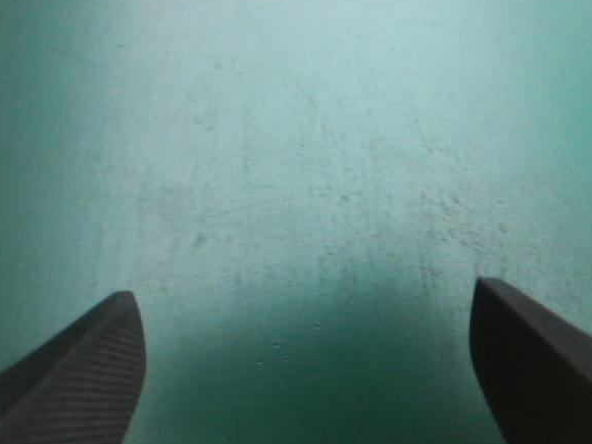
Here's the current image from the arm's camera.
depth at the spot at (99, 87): 31.7 centimetres.
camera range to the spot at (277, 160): 35.4 centimetres.
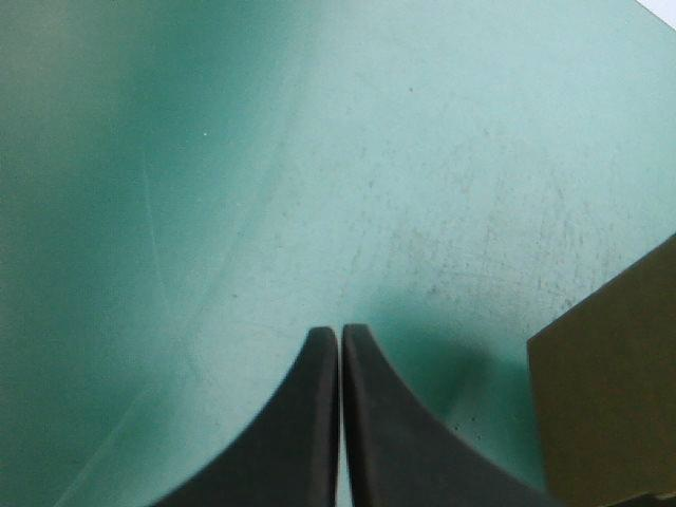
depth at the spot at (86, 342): 24.6 centimetres.
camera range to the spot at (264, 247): 29.3 centimetres.
